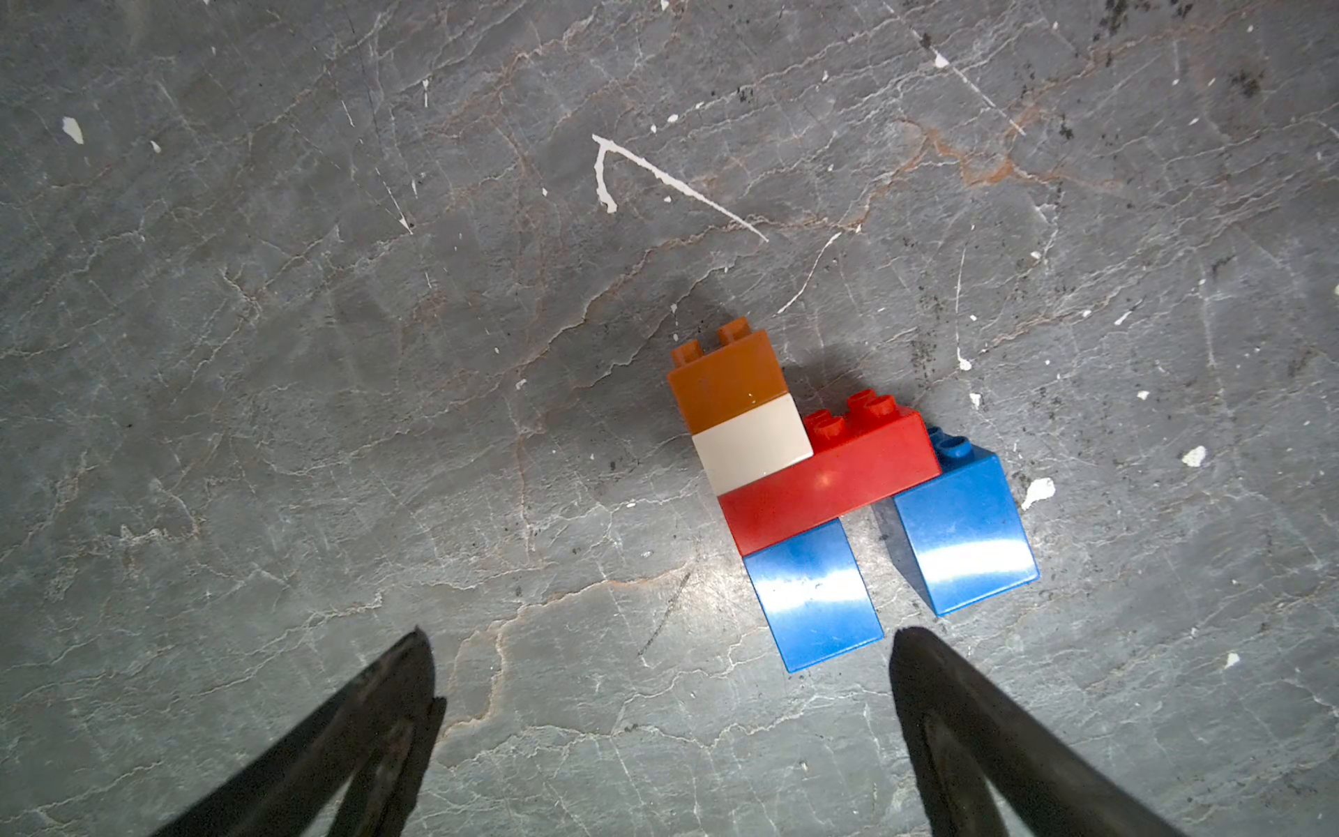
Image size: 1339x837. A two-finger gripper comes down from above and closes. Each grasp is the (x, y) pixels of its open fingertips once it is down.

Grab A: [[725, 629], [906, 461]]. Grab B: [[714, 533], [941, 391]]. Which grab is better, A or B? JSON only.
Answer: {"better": "B", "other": "finger_hits_object"}

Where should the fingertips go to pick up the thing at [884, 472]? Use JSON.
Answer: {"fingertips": [[724, 586], [900, 377]]}

